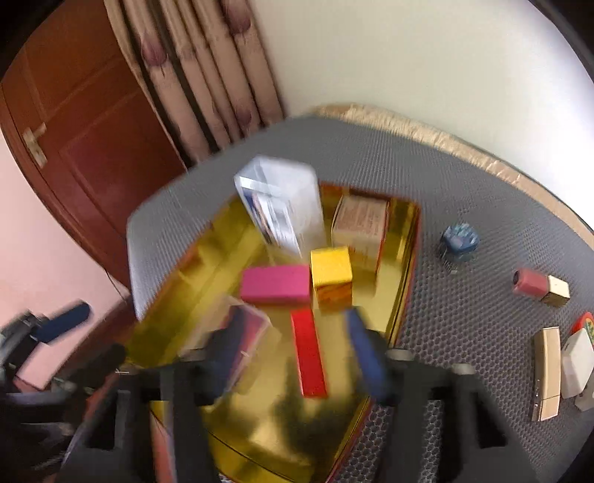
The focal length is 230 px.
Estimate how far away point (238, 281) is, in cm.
22.5
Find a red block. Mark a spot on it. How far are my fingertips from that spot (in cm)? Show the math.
Where the fingertips would meet: pixel (298, 317), depth ≈ 12.9 cm
Red block: pixel (308, 352), depth ≈ 14.9 cm
Forward = object depth - fingertip depth = 14.9 - 12.9 = 2.0 cm
Right of the fingertips ≈ 0.7 cm
Down from the fingertips ≈ 3.2 cm
Straight-line distance = √(forward² + right² + down²) = √(2.0² + 0.7² + 3.2²) = 3.8 cm
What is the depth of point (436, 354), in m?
0.14
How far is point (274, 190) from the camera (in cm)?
16.6
